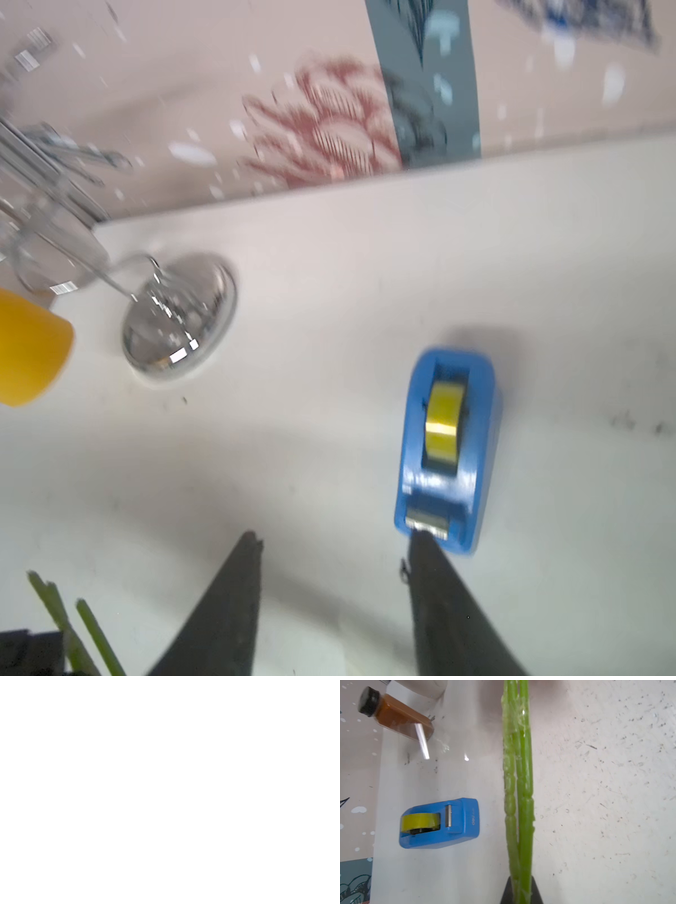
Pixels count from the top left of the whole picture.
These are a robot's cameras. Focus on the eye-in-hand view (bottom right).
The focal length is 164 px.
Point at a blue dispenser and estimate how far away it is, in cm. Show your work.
Position in the image: (438, 823)
Edges: (399, 831), (478, 818)
Size in the image = sqrt((478 - 399)^2 + (831 - 818)^2) = 80 px
Actual size ≈ 10.4 cm
Distance = focal length * actual size / size in the image = 164 * 10.4 / 80 = 21.3 cm
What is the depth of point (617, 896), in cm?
13.7
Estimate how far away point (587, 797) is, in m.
0.164
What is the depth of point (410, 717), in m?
0.300
